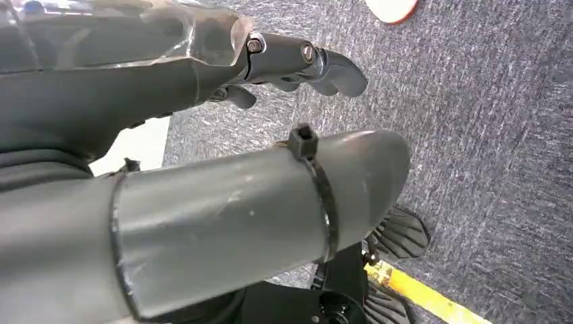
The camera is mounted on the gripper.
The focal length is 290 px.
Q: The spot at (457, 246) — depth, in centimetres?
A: 54 centimetres.
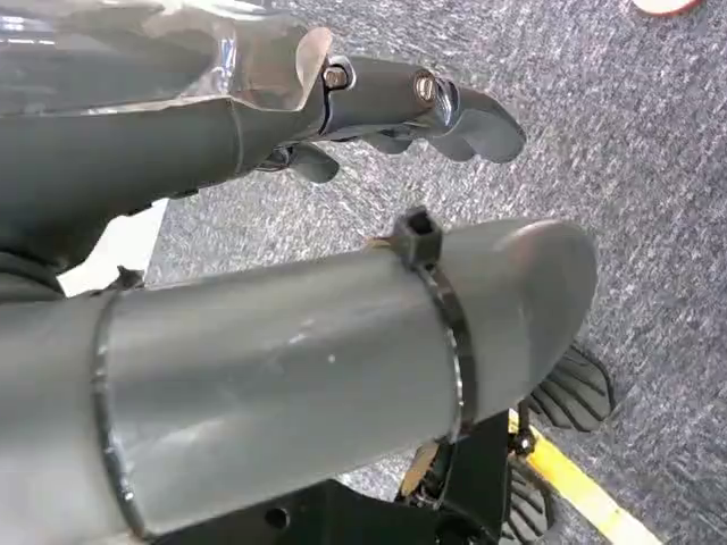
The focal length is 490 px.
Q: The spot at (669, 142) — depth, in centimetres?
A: 51 centimetres.
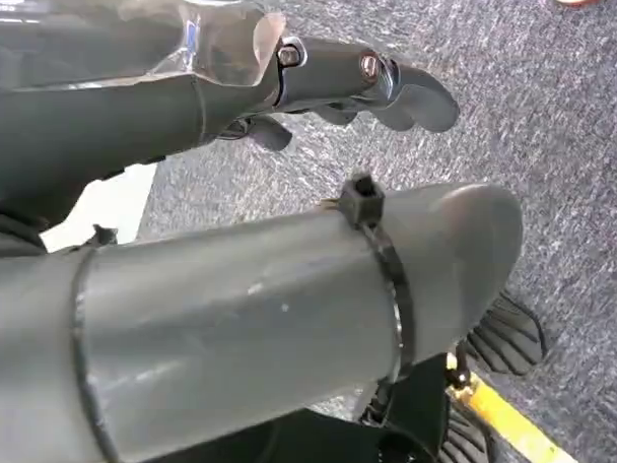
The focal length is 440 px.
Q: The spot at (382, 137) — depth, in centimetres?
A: 73 centimetres.
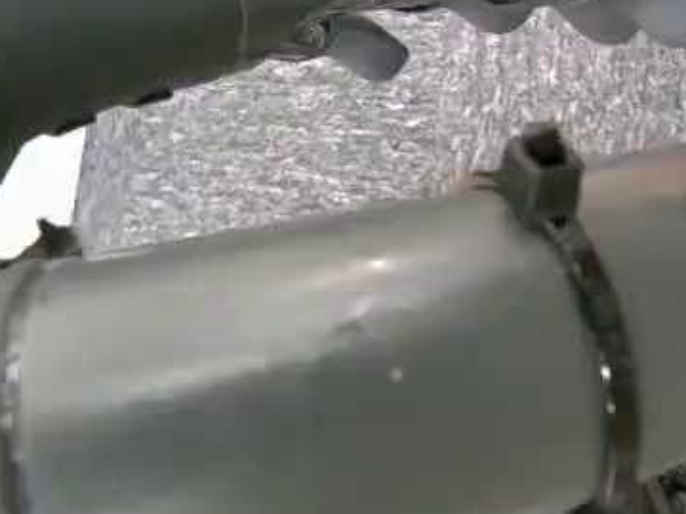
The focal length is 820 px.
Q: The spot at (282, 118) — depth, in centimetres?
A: 94 centimetres.
